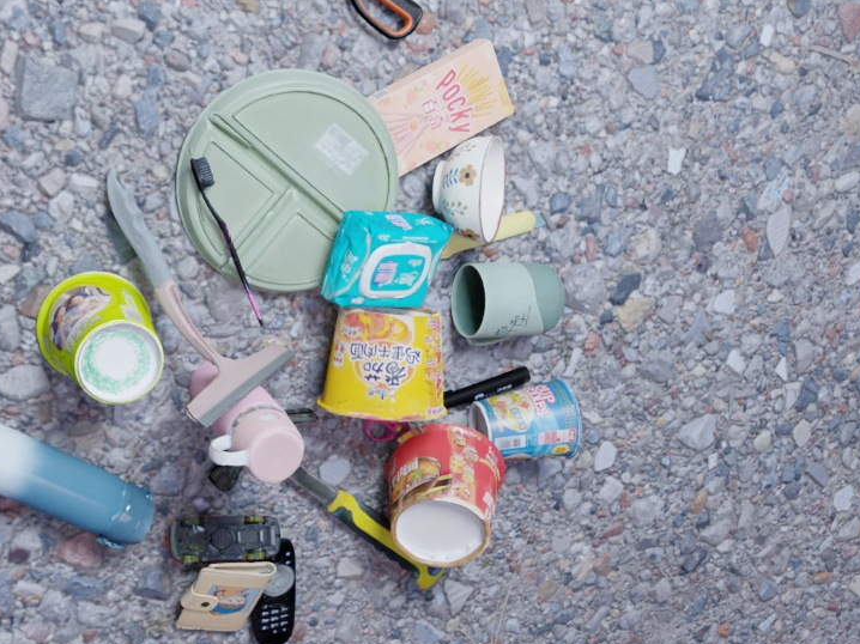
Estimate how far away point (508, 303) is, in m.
1.19
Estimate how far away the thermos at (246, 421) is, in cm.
106.9
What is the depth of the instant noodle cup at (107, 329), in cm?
103.0
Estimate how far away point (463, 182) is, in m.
1.13
